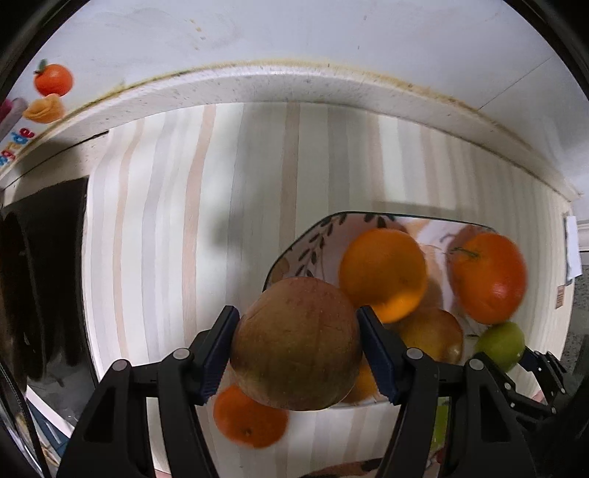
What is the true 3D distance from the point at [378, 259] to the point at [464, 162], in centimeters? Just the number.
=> 19
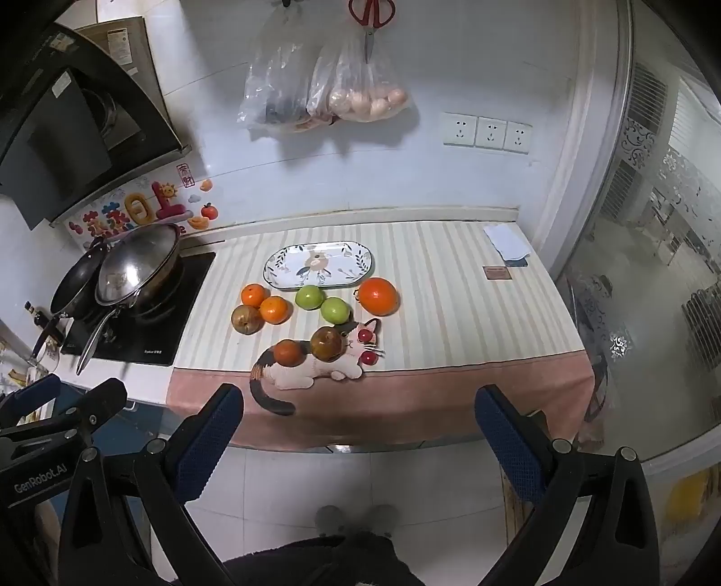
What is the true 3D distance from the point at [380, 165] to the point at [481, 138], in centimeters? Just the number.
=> 29
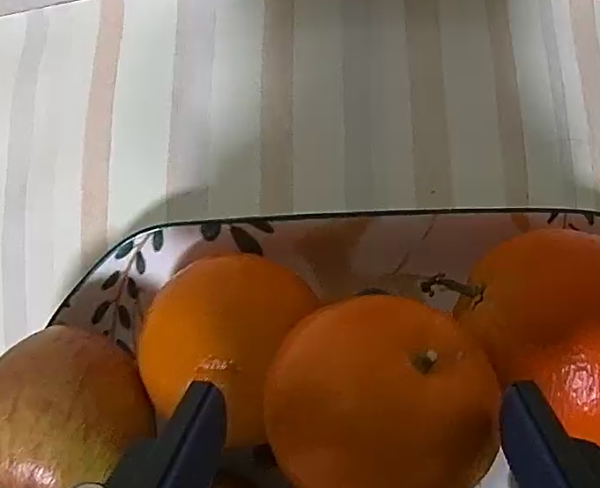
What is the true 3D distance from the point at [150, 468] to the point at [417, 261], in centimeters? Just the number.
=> 13
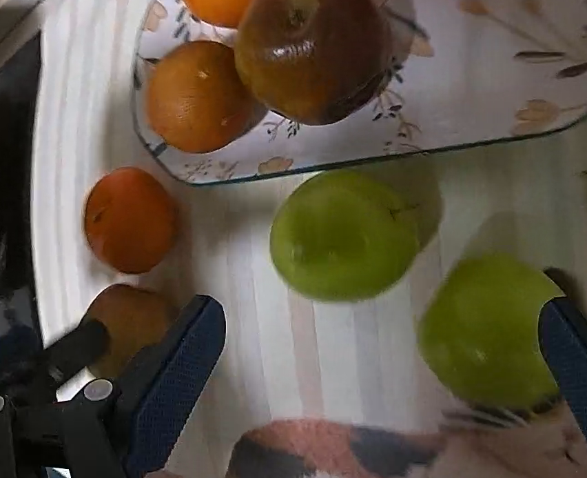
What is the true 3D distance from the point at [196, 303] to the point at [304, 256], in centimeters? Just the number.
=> 6
